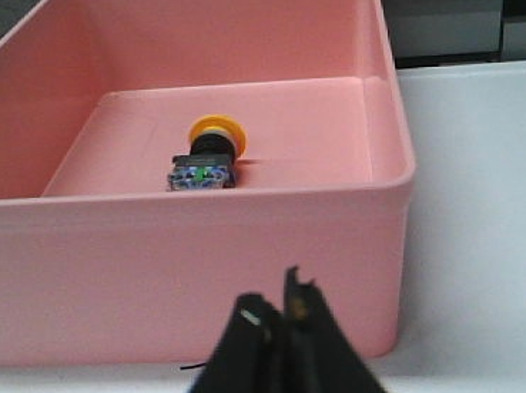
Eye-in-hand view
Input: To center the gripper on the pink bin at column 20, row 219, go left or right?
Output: left
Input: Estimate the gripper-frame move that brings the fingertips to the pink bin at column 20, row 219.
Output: left 10.3 centimeters, then down 5.3 centimeters, then forward 15.7 centimeters
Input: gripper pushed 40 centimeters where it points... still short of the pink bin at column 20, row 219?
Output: no
